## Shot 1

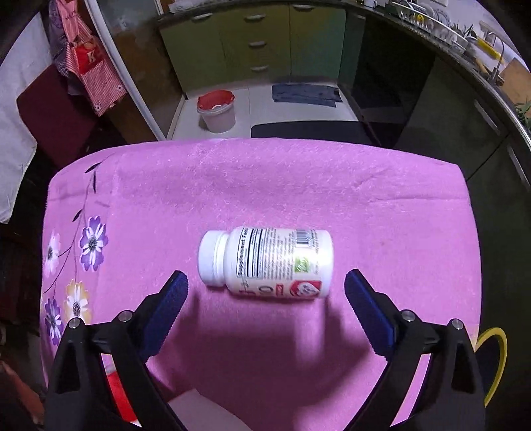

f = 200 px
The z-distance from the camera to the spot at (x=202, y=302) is 5.7 in.
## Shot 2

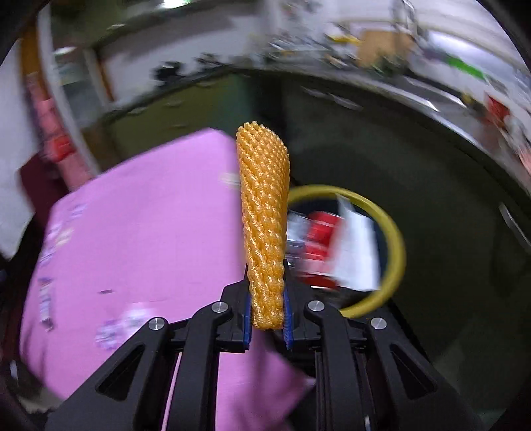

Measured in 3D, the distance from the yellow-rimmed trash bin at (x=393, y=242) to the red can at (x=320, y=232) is 4.6 in.
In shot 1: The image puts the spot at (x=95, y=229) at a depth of 7.1 in.
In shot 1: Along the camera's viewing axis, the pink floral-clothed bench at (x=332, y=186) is 6.3 in out.
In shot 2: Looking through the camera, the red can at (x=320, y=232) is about 10.8 in away.
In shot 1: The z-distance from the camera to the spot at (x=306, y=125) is 46.5 in.
